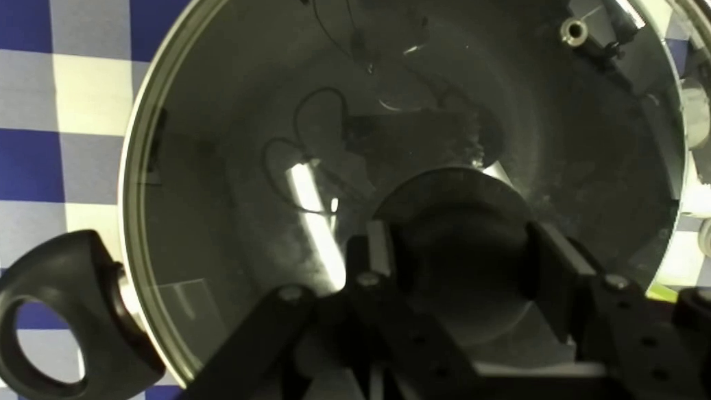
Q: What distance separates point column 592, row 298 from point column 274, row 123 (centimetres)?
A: About 12.9 cm.
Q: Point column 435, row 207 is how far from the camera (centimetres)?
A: Looks like 15.9 cm.
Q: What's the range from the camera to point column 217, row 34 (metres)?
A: It's roughly 0.188 m from the lens.
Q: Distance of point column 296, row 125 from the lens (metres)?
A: Around 0.196 m.
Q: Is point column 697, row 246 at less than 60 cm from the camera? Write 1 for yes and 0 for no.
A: 1
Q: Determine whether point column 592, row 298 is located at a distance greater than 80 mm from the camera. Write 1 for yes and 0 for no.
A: 1
